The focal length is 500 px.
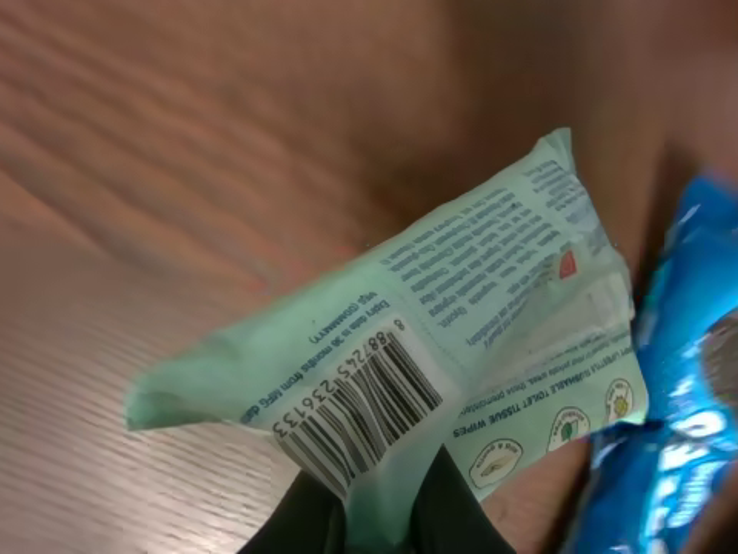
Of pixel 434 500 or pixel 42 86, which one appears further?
pixel 42 86

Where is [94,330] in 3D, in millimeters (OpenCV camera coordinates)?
(-106, 20, 192)

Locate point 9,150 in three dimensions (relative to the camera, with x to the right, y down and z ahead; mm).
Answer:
(-136, -48, 189)

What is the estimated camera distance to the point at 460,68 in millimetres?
207

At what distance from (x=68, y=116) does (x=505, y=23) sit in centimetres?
17.9

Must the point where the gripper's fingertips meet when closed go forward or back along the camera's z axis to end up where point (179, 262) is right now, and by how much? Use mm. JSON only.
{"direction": "forward", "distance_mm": 100}

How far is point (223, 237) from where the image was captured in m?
0.20

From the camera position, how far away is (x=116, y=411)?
194 mm

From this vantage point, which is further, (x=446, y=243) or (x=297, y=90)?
(x=297, y=90)

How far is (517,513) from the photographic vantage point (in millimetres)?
210

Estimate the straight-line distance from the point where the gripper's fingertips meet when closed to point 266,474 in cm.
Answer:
12.1

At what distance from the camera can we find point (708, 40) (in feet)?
0.72

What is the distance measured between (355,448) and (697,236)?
18.7 cm

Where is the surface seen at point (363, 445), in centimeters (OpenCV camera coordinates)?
(-0.1, 2.3, 6.8)

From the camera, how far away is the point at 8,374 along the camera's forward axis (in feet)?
0.62

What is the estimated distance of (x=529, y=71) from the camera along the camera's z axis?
210 millimetres

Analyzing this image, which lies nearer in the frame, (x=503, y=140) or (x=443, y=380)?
(x=443, y=380)

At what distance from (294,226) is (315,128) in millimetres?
40

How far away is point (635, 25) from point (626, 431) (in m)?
0.17

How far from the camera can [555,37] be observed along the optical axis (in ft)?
0.69

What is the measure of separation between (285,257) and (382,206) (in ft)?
0.14

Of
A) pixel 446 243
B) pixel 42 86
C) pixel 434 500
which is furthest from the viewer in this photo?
pixel 42 86

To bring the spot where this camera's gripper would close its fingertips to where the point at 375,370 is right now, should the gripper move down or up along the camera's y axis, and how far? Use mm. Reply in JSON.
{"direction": "up", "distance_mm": 21}

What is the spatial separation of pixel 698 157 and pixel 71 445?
288 millimetres

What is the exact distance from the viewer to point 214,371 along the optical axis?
0.239 ft

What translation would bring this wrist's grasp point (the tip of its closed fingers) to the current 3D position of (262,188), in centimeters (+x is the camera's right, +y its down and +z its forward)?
(-4.2, -6.9, 10.3)

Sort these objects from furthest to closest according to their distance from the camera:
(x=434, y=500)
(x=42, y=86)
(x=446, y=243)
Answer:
1. (x=42, y=86)
2. (x=446, y=243)
3. (x=434, y=500)
